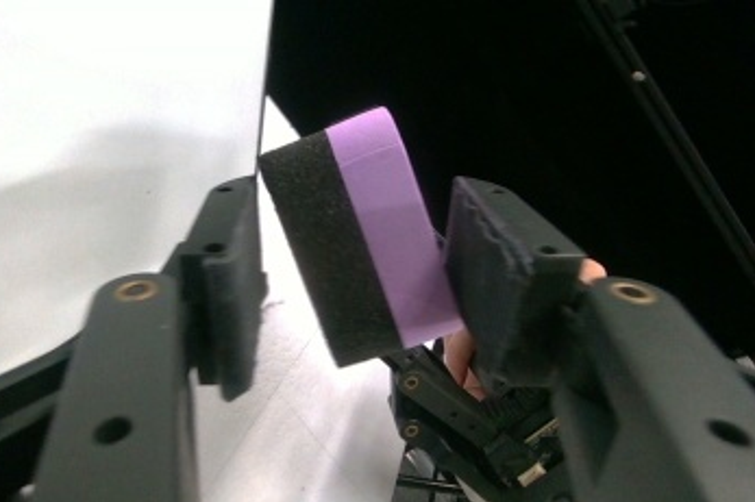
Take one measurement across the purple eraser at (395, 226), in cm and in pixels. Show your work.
Real size ≈ 1.7 cm
Endpoints: (366, 237), (427, 215)
Apparent size = √((427 − 366)² + (237 − 215)²) = 65 px
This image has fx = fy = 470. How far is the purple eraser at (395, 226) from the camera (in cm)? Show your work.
Depth = focal length × real size / apparent size = 470 × 1.7 / 65 = 12.3 cm
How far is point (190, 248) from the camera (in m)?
0.086
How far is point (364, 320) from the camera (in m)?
0.134
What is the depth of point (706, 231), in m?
0.530
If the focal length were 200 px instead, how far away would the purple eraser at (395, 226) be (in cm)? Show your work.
Depth = focal length × real size / apparent size = 200 × 1.7 / 65 = 5.2 cm
